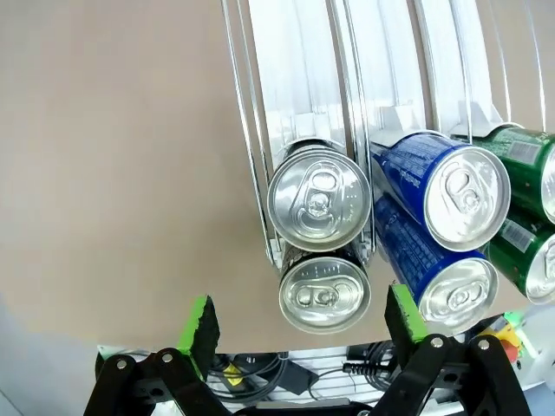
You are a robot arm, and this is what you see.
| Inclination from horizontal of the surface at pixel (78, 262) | 0° |
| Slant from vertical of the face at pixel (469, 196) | 83° |
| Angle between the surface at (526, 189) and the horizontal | 90° |
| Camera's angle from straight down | 18° |
